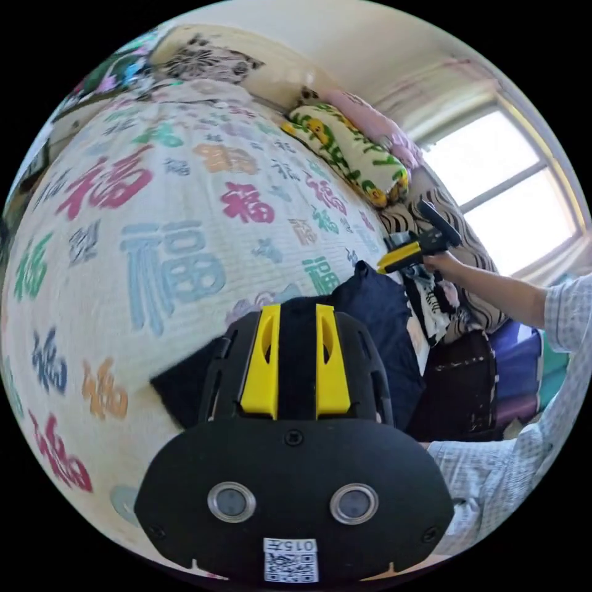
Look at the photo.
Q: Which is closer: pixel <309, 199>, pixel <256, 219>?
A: Pixel <256, 219>
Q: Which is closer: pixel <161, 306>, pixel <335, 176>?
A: Pixel <161, 306>
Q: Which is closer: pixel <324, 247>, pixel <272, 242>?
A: Pixel <272, 242>
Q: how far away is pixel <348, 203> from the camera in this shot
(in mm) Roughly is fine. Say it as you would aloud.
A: Six hundred fifty-three millimetres
